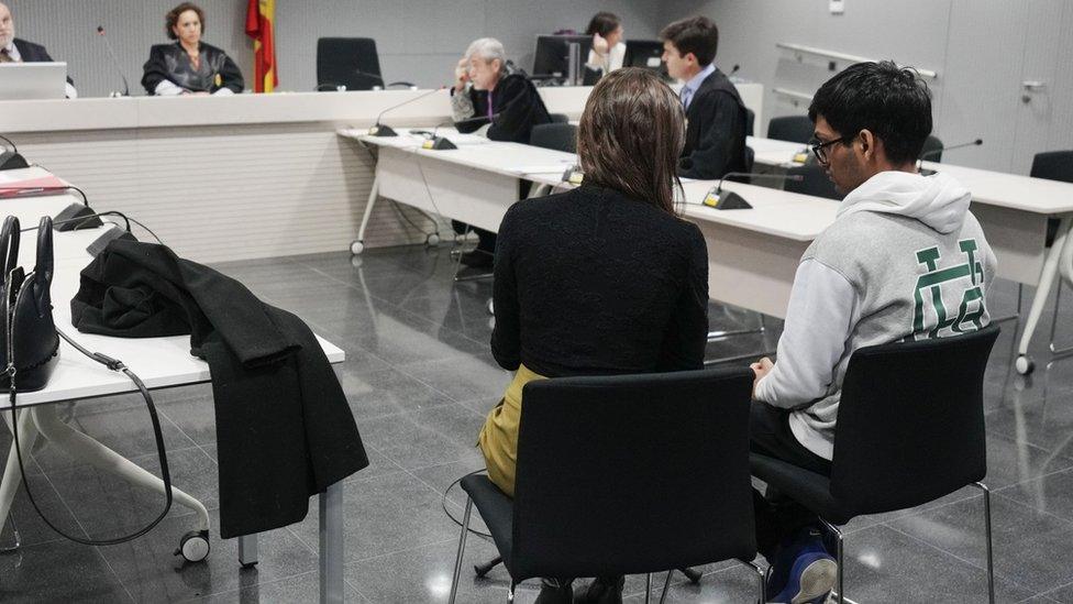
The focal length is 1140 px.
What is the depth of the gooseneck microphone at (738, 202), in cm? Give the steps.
Opposite edges: (701, 204), (803, 177)
True size parallel to the image plane: about 38.6 cm
Size in the image = sqrt((803 - 701)^2 + (204 - 177)^2) = 106 px
Depth = focal length * true size / size in the image = 1140 * 38.6 / 106 = 415.1 cm
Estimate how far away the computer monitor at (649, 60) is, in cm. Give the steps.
Opposite edges: (623, 63), (665, 63)
True size parallel to the image plane: about 29.8 cm
Size in the image = 665 - 623 = 42 px
Depth = focal length * true size / size in the image = 1140 * 29.8 / 42 = 808.9 cm
